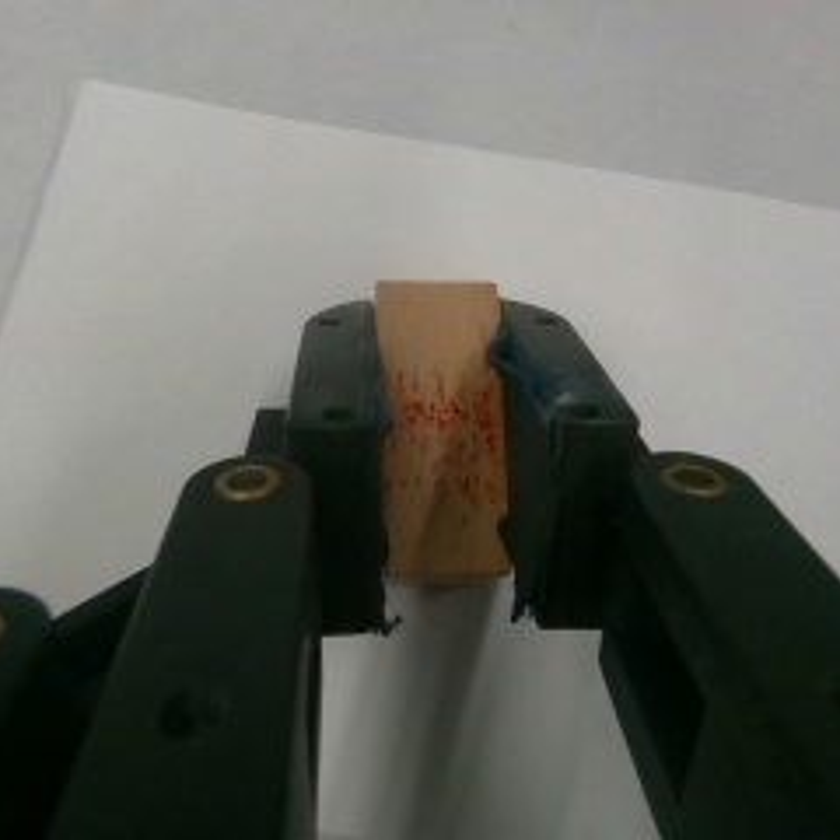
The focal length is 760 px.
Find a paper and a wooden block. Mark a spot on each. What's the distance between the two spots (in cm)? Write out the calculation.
Paper: pixel (782, 320), depth ≈ 11.7 cm
Wooden block: pixel (435, 316), depth ≈ 10.1 cm
Gap in the image plane ≈ 5.4 cm
Depth gap = 11.7 − 10.1 = 1.6 cm
Straight-line distance = √(gap in the image plane² + depth gap²) = √(5.4² + 1.6²) = 5.6 cm
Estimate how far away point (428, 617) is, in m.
0.103
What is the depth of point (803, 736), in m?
0.050
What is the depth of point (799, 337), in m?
0.116
